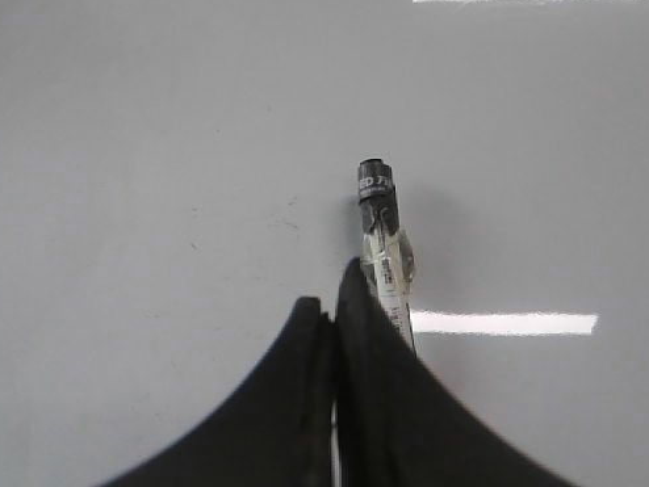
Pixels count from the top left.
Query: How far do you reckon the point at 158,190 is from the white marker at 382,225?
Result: 5.3 inches
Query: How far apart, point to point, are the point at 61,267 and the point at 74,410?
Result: 3.1 inches
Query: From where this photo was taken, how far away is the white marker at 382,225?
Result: 13.4 inches
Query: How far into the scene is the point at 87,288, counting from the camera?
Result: 14.5 inches
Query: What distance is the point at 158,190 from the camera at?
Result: 14.9 inches
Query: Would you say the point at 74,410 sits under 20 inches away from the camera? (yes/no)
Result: yes
